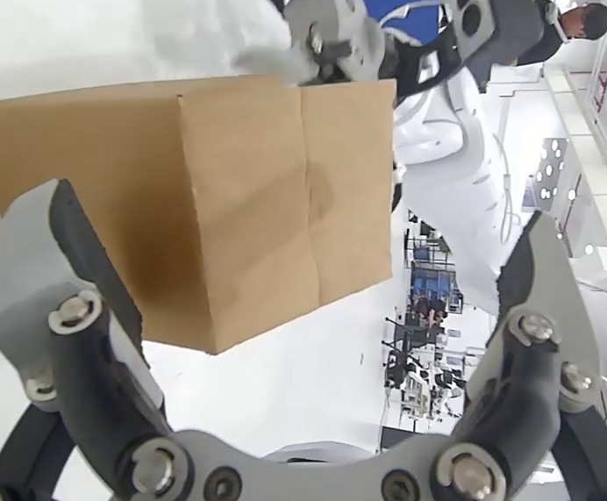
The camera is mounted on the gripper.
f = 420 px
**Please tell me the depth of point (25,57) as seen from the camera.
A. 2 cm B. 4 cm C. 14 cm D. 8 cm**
C

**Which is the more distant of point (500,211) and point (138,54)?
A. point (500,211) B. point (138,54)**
A

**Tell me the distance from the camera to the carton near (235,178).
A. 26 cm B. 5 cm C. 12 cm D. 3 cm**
C

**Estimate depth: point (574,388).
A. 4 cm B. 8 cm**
B

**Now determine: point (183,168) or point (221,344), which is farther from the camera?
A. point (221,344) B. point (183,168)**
A

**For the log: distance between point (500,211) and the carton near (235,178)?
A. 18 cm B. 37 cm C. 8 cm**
B

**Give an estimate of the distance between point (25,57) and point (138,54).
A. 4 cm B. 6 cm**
B

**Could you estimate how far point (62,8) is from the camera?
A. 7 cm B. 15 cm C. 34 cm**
B

